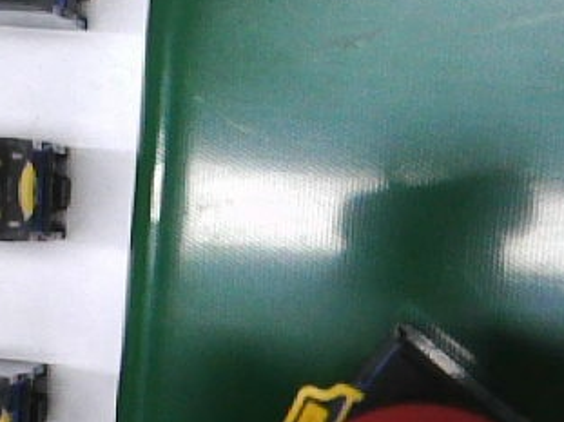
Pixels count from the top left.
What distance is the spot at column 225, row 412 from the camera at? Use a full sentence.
Looking through the camera, the spot at column 225, row 412 is about 19.6 cm away.

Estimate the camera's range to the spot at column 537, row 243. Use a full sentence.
By my estimate, the spot at column 537, row 243 is 18.4 cm from the camera.

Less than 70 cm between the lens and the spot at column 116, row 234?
Yes

